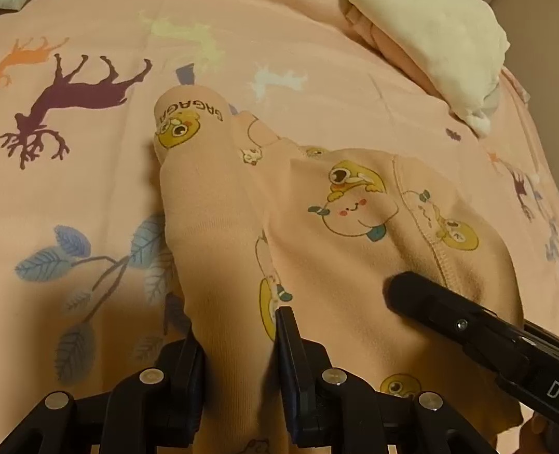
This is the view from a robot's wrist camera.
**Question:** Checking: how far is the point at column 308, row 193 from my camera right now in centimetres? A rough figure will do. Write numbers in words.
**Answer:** Sixteen centimetres.

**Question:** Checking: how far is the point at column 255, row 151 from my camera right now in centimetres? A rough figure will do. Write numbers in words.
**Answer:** Sixteen centimetres.

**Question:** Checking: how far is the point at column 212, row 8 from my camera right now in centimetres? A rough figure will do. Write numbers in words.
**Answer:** Thirty centimetres.

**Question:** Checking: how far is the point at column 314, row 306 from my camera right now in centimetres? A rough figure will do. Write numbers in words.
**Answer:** Fourteen centimetres.

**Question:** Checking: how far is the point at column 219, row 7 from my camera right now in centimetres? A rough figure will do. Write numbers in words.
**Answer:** Thirty-one centimetres.

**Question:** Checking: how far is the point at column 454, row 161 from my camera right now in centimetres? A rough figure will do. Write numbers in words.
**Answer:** Thirty-four centimetres.

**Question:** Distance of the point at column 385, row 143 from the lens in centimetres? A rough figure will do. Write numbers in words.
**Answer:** Twenty-nine centimetres.

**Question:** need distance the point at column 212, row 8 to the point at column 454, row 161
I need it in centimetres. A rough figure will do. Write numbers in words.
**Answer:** Thirty-four centimetres.

